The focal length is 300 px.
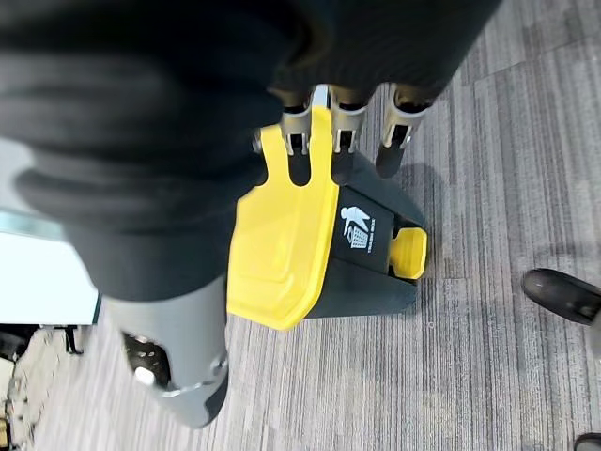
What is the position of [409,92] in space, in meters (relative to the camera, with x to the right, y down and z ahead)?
(0.035, -0.042, 0.085)

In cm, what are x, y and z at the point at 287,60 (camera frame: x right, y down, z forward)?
(0.0, -3.7, 6.2)

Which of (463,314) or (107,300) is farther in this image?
(463,314)

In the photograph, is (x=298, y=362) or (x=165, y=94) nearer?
(x=165, y=94)

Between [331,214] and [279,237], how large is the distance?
3.23 inches

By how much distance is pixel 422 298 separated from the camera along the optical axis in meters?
0.658

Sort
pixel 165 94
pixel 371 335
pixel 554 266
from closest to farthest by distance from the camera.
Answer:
1. pixel 165 94
2. pixel 554 266
3. pixel 371 335

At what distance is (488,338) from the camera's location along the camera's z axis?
1.857 feet

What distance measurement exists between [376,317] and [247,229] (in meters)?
0.427

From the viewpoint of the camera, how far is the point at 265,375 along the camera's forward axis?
0.939m

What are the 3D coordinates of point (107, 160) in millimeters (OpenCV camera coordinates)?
(-31, -14, 51)

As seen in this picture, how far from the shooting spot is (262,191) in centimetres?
46.0

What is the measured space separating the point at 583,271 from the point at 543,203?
0.134 metres

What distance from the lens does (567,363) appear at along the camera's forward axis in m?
0.487

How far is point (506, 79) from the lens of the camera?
630 millimetres

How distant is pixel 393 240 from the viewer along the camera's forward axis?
667 mm

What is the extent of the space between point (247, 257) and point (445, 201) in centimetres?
47.7

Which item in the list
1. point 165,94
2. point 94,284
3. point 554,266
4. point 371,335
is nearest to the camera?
point 165,94

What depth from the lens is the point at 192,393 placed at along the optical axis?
7.7cm

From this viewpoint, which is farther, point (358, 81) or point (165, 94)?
point (358, 81)

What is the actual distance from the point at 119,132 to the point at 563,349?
2.258 feet

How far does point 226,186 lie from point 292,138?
0.082 meters

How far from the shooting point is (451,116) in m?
0.695
